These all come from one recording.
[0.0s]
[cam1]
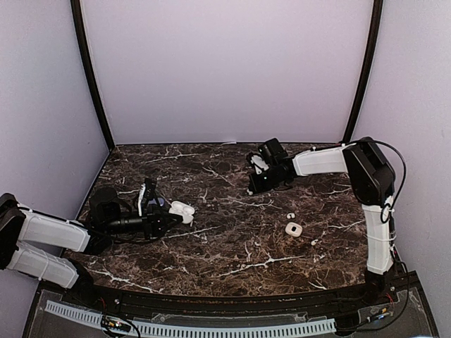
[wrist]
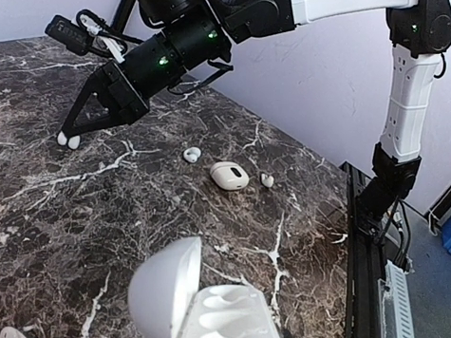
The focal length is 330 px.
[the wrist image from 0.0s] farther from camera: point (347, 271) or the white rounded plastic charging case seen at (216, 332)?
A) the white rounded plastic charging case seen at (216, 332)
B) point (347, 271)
B)

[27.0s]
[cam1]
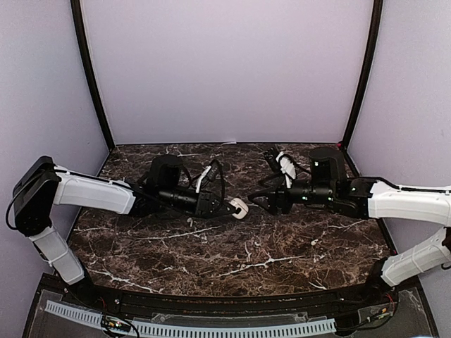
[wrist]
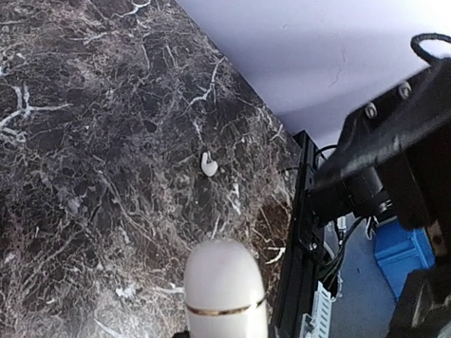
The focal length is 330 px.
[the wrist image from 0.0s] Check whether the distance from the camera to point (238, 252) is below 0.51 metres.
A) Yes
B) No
A)

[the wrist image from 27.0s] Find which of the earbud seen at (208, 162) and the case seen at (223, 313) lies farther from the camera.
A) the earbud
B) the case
A)

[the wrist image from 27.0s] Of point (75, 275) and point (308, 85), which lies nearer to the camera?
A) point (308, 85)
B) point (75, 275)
B)

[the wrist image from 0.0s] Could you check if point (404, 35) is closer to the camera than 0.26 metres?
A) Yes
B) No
B)

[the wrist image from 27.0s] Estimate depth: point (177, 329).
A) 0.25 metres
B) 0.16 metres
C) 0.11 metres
A)

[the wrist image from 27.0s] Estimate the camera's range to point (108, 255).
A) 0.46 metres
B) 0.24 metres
B)

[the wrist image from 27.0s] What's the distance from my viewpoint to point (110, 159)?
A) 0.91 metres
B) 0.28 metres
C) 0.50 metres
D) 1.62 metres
B)

